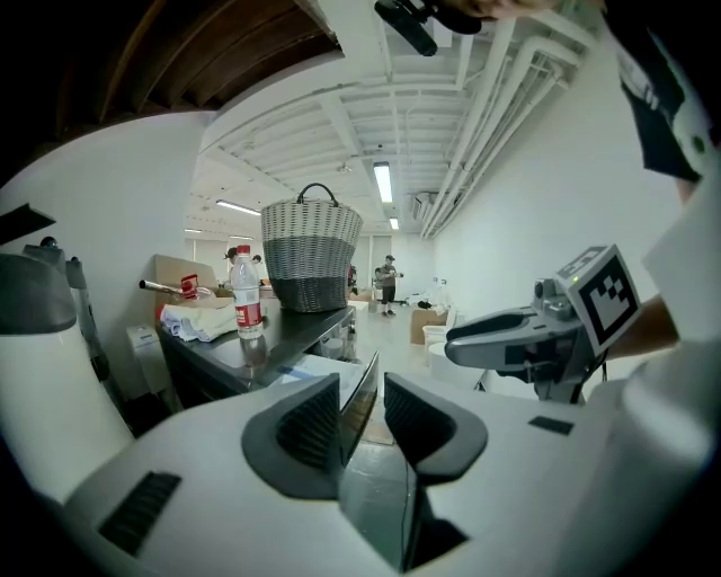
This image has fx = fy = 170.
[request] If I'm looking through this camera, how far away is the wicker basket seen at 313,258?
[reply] about 59.2 cm
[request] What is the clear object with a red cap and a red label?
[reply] A plastic bottle.
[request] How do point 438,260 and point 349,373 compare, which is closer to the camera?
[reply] point 349,373
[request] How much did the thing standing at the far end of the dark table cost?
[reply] Can't tell from the photo.
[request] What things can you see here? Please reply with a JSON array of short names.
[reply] ["woven basket", "plastic bottle", "white cloth", "dark table", "gripper with a black-and-white marker", "black gripper fingers", "person in the background", "ceiling lights", "white pipes"]
